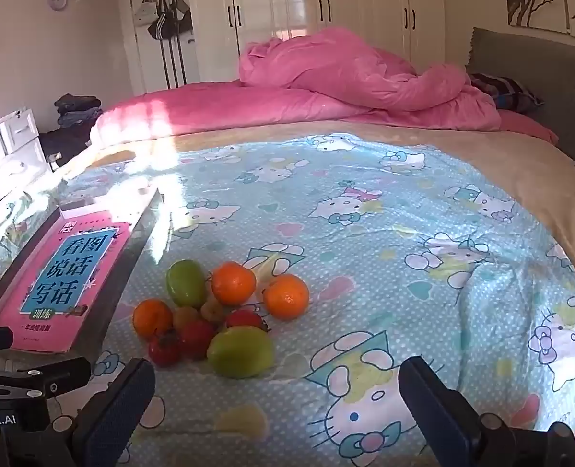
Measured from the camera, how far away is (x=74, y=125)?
1.618 metres

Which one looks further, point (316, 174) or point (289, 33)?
point (289, 33)

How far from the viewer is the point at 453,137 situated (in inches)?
28.64

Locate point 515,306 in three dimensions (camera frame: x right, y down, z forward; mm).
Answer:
(231, 63, 224)

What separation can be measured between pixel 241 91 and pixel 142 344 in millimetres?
850

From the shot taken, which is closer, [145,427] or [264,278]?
[145,427]

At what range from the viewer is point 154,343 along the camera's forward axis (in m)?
0.206

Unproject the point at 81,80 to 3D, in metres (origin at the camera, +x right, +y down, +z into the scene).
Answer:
(-1.791, -1.455, 1.898)

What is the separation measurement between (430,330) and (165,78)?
359.9 centimetres

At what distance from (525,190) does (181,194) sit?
637 mm

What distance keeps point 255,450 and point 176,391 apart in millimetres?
76

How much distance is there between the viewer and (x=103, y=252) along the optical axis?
337 mm

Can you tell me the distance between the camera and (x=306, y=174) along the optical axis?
0.493 metres

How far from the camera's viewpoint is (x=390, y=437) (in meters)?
0.159

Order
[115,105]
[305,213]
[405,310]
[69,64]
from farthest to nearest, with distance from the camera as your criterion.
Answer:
[69,64] → [115,105] → [305,213] → [405,310]

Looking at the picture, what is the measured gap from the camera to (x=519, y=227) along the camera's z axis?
0.338 m

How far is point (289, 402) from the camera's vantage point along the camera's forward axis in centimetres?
18.0

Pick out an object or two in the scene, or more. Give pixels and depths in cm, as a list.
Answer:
- rumpled pink duvet (354, 73): 65.7 cm
